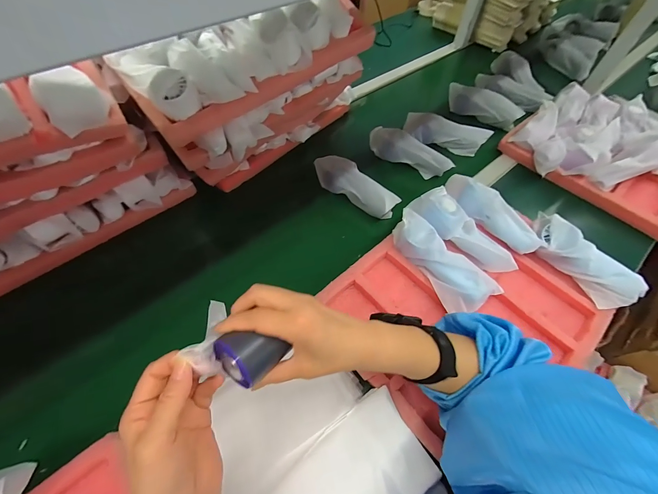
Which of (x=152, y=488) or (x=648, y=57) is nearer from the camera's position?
(x=152, y=488)

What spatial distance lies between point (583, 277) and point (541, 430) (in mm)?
369

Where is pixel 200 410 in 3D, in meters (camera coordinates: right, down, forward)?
(-0.117, 0.150, 0.264)

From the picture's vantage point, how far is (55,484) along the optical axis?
0.326 metres

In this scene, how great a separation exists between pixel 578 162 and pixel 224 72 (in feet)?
2.325

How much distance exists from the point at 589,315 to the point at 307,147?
665 mm

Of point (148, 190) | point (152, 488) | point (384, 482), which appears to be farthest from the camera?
point (148, 190)

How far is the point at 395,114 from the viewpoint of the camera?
1.179 meters

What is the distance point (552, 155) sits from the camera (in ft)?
2.025

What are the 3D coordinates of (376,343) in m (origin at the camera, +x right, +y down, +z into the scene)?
(0.047, 0.097, 0.290)

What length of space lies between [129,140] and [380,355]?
49.1cm

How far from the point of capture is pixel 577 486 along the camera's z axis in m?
0.169

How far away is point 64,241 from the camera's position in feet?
1.645

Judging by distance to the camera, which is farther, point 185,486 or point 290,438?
point 290,438

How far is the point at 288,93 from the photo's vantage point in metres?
0.567

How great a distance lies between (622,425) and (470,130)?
62.5 cm

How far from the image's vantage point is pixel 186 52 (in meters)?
0.429

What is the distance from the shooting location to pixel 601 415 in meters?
0.220

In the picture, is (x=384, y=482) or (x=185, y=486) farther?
(x=384, y=482)

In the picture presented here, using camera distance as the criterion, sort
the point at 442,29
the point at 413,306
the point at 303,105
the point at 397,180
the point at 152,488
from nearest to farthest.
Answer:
1. the point at 152,488
2. the point at 413,306
3. the point at 303,105
4. the point at 397,180
5. the point at 442,29

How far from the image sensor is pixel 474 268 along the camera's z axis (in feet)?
1.466

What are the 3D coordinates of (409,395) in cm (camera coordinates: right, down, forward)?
(11.1, 20.6, 40.1)

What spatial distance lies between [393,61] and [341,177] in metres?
0.619
